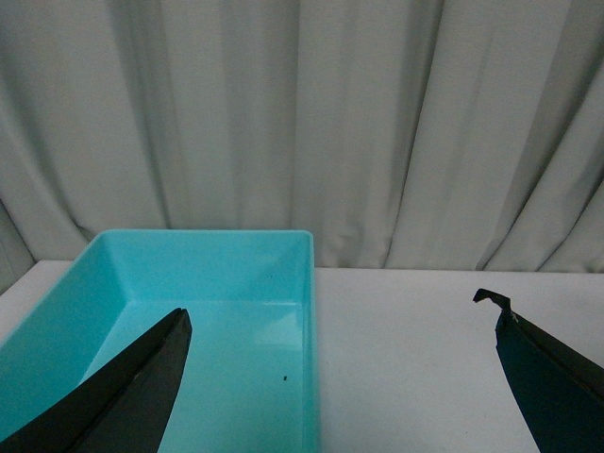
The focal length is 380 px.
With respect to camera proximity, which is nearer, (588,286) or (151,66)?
(151,66)

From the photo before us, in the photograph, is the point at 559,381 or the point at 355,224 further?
the point at 355,224

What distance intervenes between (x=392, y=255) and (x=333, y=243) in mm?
84

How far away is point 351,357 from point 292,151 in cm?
23.9

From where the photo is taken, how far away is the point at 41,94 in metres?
0.40

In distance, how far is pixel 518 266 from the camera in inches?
20.90

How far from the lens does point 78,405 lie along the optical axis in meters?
0.07

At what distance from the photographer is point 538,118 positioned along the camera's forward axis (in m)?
0.41

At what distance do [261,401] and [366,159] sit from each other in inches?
10.96

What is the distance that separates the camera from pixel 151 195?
451mm

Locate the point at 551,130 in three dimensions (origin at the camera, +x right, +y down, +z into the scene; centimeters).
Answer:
(27.9, -11.3, 41.7)

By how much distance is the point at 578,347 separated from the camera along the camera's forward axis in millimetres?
423

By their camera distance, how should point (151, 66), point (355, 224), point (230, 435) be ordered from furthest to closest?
point (355, 224) > point (151, 66) > point (230, 435)

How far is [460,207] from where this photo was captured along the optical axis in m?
0.46

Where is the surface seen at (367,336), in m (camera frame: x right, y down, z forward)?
(0.076, 0.120, 0.431)

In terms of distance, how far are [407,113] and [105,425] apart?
1.340ft

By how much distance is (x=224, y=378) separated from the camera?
376mm
